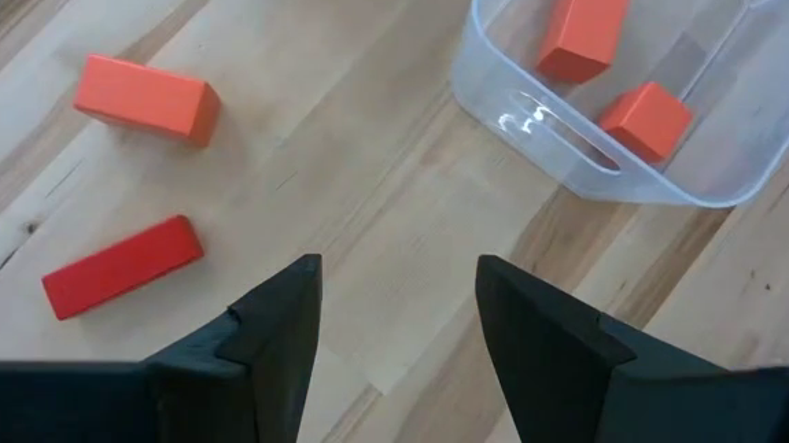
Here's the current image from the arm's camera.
Input: With a gradient filter shading the lower part of the frame, which of the orange block at pixel x=133, y=95 or the red block at pixel x=111, y=272 receives heavier shading?
Output: The red block
Input: If a line-scan sensor read this frame column by column starting from the right edge, which would it capture first, the orange block at pixel x=133, y=95 or the orange-red block at pixel x=645, y=120?
Output: The orange-red block
Input: Which half of the photo, left or right, would you crop off to get rid of the orange block at pixel x=133, y=95?
Output: Left
Input: Suppose two grippers wait at opposite side edges of the image. Which one, left or right, has the shorter reach to the red block at pixel x=111, y=272?
Output: Left
Input: If the robot pushed the orange-red block at pixel x=645, y=120 sideways toward the red block at pixel x=111, y=272, would it push to the left or right, as seen by the camera?
Output: Left
